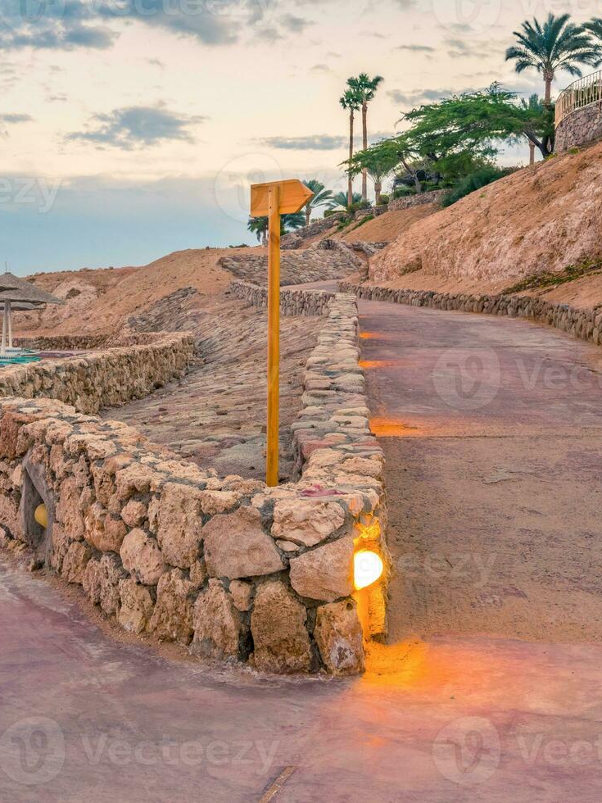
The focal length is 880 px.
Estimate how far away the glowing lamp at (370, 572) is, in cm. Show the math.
Endpoints: (364, 549), (364, 588)
Actual span ~ 18.3 cm
Span in pixels = 588 - 549 = 39 px
Distance = focal length * actual span / span in pixels = 880 * 18.3 / 39 = 412.9 cm
